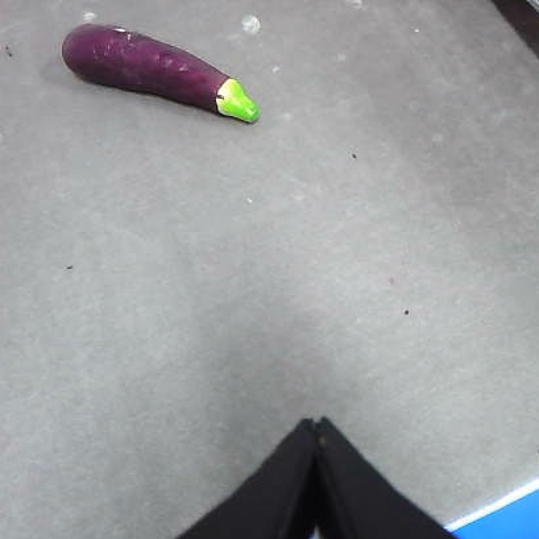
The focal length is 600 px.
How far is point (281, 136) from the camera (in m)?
0.450
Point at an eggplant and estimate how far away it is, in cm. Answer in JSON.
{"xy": [158, 70], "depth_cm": 44.9}
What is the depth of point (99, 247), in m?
0.416
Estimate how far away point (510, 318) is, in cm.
36.9
